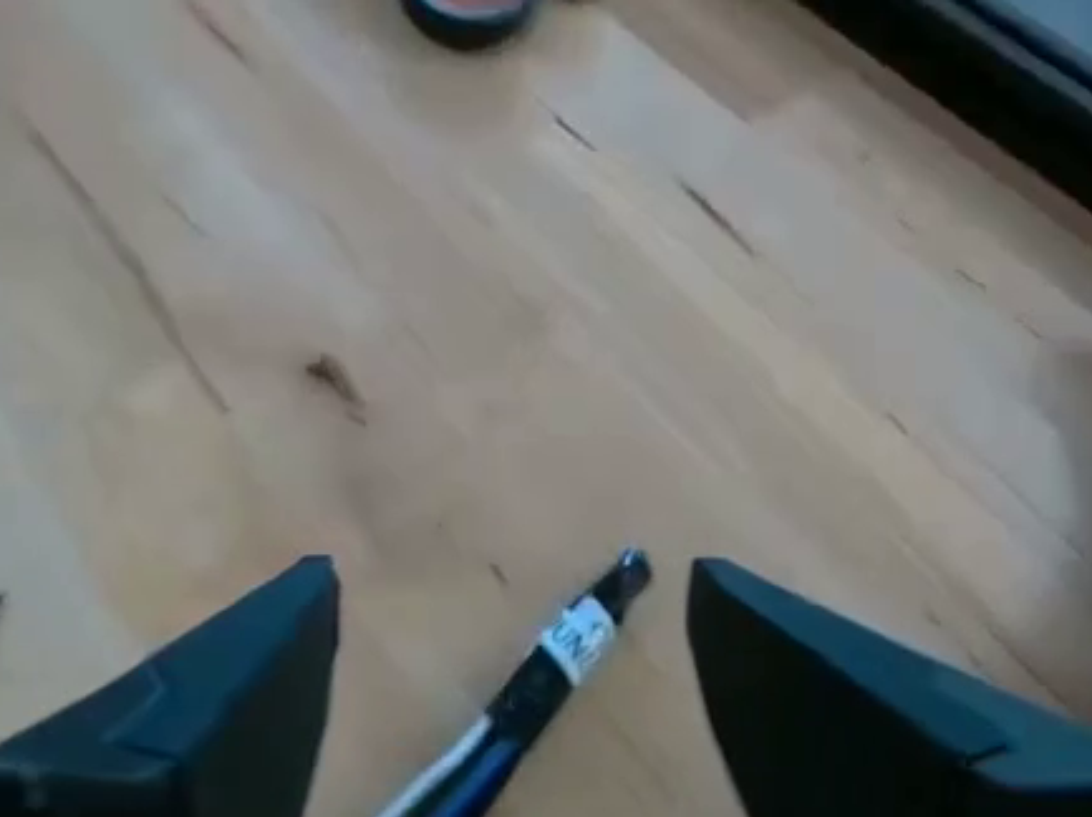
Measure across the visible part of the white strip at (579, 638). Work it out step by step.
Actual size: about 1.5 cm
Endpoints: (557, 661), (607, 611)
Size in the image = sqrt((607 - 557)^2 + (661 - 611)^2) = 71 px
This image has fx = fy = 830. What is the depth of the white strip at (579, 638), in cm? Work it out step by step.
Depth = focal length * actual size / size in the image = 830 * 1.5 / 71 = 17.5 cm
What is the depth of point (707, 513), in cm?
18.9
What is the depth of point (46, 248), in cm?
22.1
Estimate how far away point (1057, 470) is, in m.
0.195
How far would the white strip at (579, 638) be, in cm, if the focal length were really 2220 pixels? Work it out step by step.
Depth = focal length * actual size / size in the image = 2220 * 1.5 / 71 = 46.9 cm
